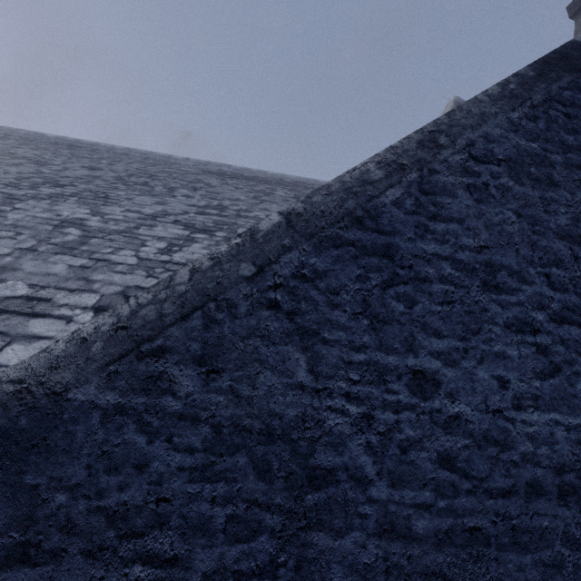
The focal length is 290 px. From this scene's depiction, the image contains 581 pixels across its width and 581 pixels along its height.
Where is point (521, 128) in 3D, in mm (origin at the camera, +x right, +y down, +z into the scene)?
(1911, -1340, 2402)

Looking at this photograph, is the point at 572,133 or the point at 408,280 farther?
the point at 572,133

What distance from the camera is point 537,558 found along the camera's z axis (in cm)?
186

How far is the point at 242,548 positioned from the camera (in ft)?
5.34

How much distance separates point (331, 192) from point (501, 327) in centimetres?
156

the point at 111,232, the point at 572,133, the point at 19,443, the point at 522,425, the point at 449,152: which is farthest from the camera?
the point at 111,232

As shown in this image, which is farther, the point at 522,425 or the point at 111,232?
the point at 111,232

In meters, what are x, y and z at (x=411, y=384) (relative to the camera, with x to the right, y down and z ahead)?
(0.80, 0.62, 1.91)

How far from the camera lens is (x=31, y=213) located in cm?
437

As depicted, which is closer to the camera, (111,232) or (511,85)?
(511,85)

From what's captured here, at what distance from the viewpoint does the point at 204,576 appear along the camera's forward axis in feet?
5.19

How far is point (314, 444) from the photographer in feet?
5.80

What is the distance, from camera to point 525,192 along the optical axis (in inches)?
90.5

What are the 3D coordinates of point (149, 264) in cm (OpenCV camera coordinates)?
(-181, -33, 373)

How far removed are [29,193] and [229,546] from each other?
6.11 metres

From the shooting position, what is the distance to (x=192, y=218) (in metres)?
5.18

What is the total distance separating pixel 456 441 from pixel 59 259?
174 inches

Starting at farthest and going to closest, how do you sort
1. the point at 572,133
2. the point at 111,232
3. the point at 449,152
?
the point at 111,232
the point at 572,133
the point at 449,152

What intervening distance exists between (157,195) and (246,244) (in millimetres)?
4827

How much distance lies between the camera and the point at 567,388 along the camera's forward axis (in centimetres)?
207

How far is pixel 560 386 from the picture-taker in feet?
6.76

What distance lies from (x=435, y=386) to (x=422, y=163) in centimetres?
162

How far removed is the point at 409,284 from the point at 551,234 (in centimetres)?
129
